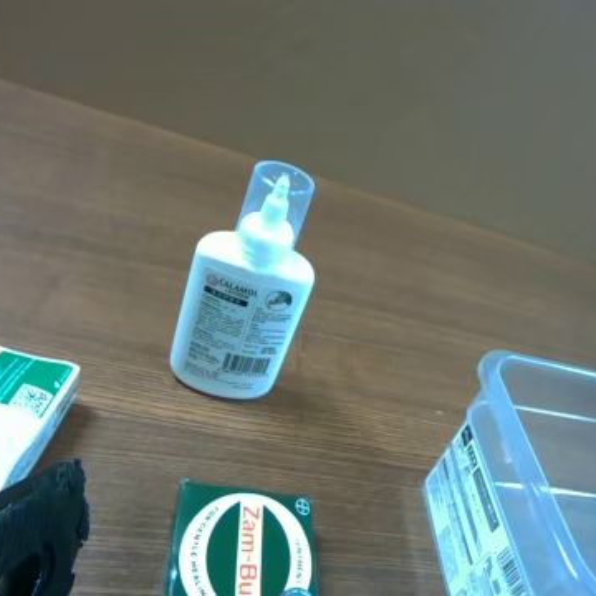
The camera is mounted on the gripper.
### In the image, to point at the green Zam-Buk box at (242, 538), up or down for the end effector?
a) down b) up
a

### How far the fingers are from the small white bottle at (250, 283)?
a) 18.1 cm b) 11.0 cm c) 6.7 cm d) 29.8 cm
a

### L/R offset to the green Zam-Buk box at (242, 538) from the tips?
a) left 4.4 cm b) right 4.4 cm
a

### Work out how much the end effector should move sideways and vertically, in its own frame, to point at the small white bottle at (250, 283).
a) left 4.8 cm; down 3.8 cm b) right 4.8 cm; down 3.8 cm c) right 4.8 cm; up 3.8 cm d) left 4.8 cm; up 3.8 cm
a

